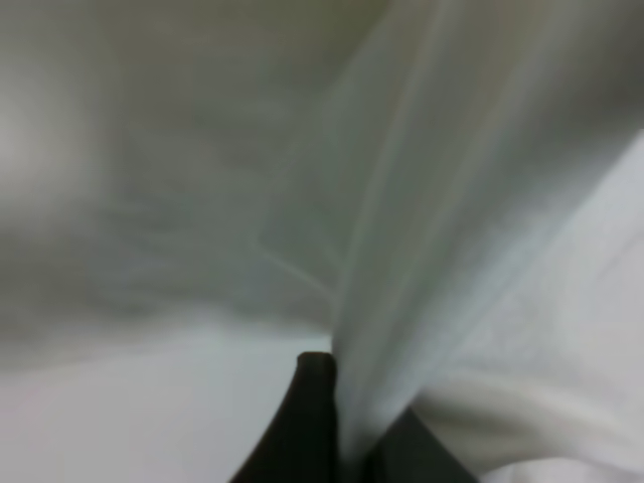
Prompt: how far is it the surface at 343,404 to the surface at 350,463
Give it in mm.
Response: 16 mm

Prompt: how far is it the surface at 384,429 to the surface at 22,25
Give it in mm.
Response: 118 mm

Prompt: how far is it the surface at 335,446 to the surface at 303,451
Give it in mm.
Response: 6 mm

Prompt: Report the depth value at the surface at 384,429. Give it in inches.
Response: 3.6 in

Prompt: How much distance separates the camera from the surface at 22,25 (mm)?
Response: 138 mm

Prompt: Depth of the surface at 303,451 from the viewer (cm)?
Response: 8.3 cm

